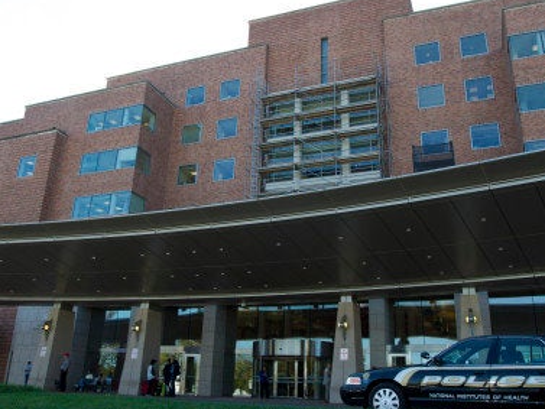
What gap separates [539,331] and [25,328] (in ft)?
96.8

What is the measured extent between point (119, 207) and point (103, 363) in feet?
32.0

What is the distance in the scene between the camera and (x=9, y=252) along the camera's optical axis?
25294 millimetres

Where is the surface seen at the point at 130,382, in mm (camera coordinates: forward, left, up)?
(29759, 7269, -9118)

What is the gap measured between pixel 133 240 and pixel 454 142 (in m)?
18.3

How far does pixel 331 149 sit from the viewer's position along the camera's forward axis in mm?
36647

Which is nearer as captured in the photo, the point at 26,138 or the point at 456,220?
the point at 456,220

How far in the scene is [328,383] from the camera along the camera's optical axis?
2858cm

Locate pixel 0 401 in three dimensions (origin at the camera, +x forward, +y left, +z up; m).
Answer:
(13.11, 6.12, -4.42)

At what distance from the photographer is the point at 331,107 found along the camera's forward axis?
1419 inches

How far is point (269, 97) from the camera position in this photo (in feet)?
125

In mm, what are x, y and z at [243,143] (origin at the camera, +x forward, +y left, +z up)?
(37937, 1908, 4020)

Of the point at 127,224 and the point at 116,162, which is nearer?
the point at 127,224

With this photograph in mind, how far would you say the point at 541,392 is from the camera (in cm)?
1005

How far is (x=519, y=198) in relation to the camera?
16138 millimetres

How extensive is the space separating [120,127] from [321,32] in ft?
49.0

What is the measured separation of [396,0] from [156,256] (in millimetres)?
24083

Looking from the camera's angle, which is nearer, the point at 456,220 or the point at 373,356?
the point at 456,220

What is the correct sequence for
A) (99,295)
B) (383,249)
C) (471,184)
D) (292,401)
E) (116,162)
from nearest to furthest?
(471,184) < (383,249) < (292,401) < (99,295) < (116,162)

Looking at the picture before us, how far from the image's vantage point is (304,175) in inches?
1463

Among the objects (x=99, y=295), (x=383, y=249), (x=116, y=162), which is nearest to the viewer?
(x=383, y=249)

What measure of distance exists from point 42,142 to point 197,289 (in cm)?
1845

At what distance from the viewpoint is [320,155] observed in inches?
1463
